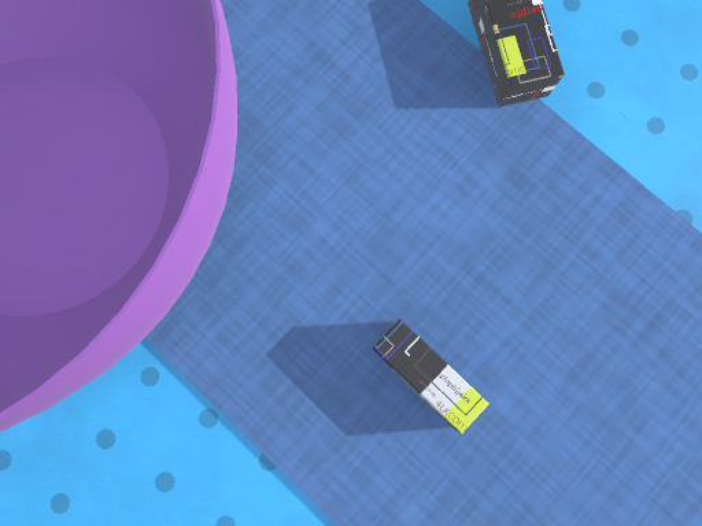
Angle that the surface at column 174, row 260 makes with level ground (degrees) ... 89°
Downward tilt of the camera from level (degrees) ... 81°
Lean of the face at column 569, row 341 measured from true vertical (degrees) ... 90°
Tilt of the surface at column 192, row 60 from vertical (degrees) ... 34°
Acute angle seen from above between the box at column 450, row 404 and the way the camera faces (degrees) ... 42°
